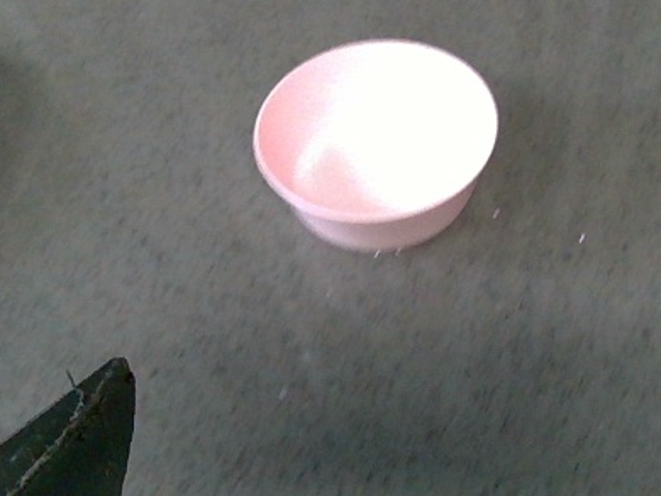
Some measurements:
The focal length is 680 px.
- Judging from the image, how far is the spot at pixel x=555, y=444 from the spot at pixel x=68, y=283? Use millimeters. Roughly is fine. Return JSON.
- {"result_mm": 248}
- Judging from the image, how far is the spot at pixel x=185, y=417 from the spot at pixel x=38, y=217? Use millimeters. Roughly is fine. Return JSON.
- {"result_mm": 157}
- Judging from the image, how far is the spot at pixel x=572, y=51 from the spot at pixel x=190, y=95? Use millimeters. Roughly is fine. Return JSON.
- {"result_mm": 242}
- What distance is the spot at pixel x=68, y=283 from the camera at? Use millimeters. Roughly is fine. Return JSON.
- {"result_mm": 354}
- What's the depth of the spot at pixel x=177, y=97 in this frame? Use millimeters. Roughly is fine. Return JSON.
- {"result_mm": 432}
- Depth estimate for the spot at pixel x=190, y=95, please. Use millimeters. Roughly is fine. Return JSON.
- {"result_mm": 432}
- Along the viewing direction, how far away is the spot at pixel x=555, y=444? Use millimeters. Roughly is fine. Return JSON.
- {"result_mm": 275}
